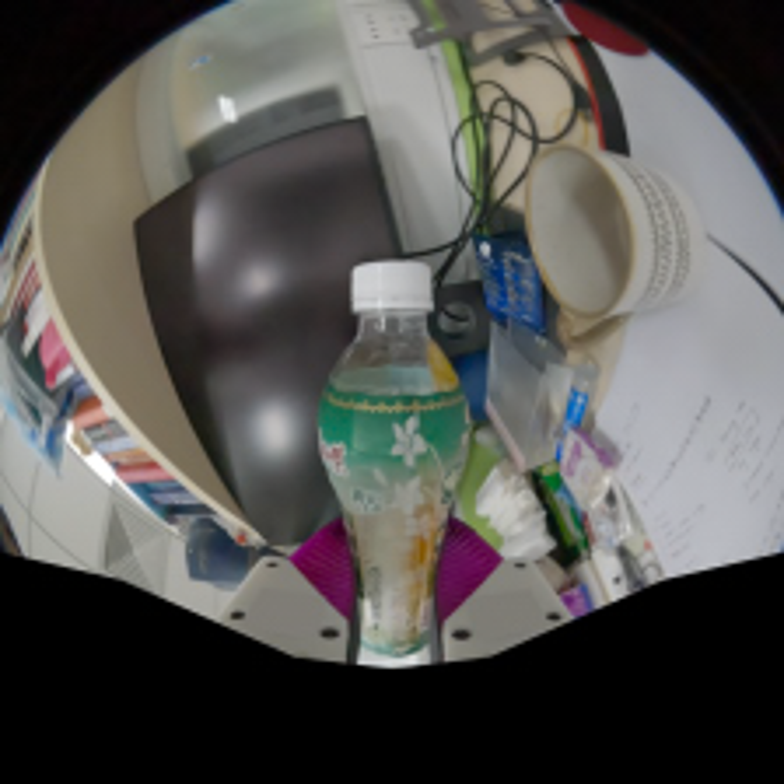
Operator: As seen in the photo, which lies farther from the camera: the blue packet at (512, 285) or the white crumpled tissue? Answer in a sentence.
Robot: Between the blue packet at (512, 285) and the white crumpled tissue, the more distant from the lens is the white crumpled tissue.
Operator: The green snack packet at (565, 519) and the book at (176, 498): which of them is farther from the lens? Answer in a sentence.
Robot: Between the green snack packet at (565, 519) and the book at (176, 498), the greater distance from the camera belongs to the book.
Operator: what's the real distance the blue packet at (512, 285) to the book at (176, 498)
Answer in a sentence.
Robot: Going straight from the blue packet at (512, 285) to the book at (176, 498) covers 66.9 cm.
